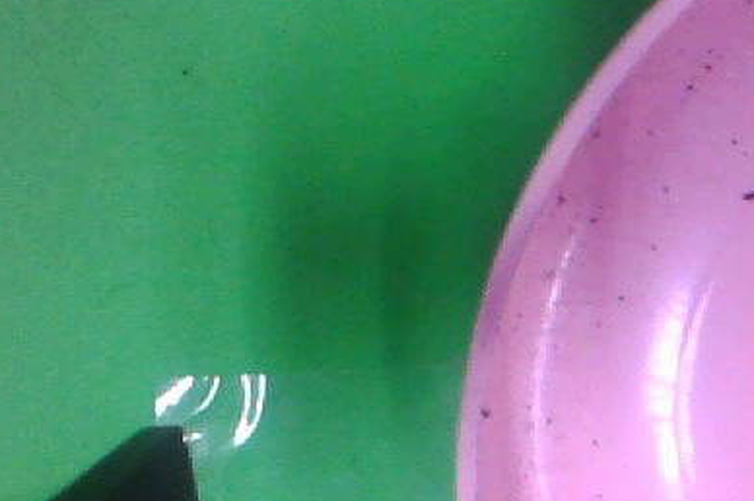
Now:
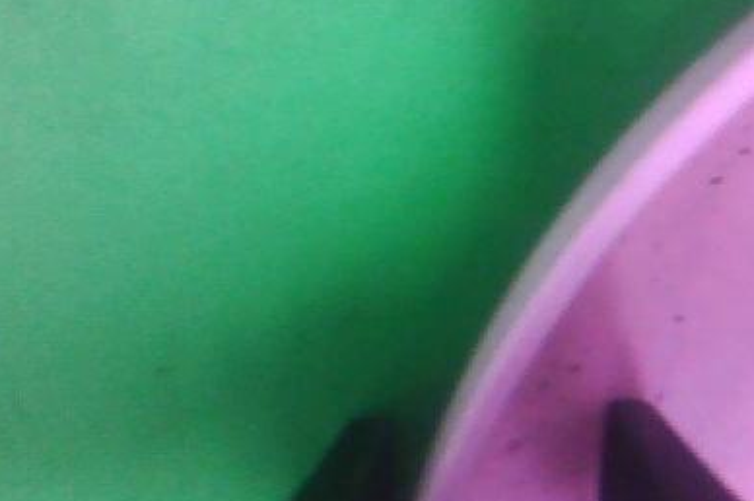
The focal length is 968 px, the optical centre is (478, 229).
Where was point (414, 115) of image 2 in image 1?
[489, 37]
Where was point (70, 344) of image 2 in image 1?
[263, 179]
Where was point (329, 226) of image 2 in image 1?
[431, 109]
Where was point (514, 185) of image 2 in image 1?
[551, 88]
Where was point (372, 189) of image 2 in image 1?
[459, 85]
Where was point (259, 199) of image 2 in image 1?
[388, 88]
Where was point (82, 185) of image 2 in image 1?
[280, 73]
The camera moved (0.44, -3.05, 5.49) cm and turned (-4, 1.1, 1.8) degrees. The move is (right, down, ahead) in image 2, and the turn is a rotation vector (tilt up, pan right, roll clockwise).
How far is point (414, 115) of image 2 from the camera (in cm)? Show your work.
In image 1: (489, 37)
Lens distortion: small
Without the rotation = (489, 37) rotated by (4, -1.1, -1.8) degrees = (463, -34)
Parallax in y = -34 - 115 = -149 px
Pixels from centre = -34 - 229 = -263 px
Depth = (focal length * move down - pixels from centre * move ahead) / parallax = (968 * (-3.05) - (-263) * 5.49) / (-149) = (-2952.4 - (-1443.87)) / (-149) = -1508.53 / (-149) = 10.1 cm
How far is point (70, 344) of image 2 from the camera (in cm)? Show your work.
In image 1: (263, 179)
Lens distortion: small
Without the rotation = (263, 179) rotated by (4, -1.1, -1.8) degrees = (240, 118)
Parallax in y = 118 - 344 = -226 px
Pixels from centre = 118 - 229 = -111 px
Depth = (focal length * move down - pixels from centre * move ahead) / parallax = (968 * (-3.05) - (-111) * 5.49) / (-226) = (-2952.4 - (-609.39)) / (-226) = -2343.01 / (-226) = 10.4 cm
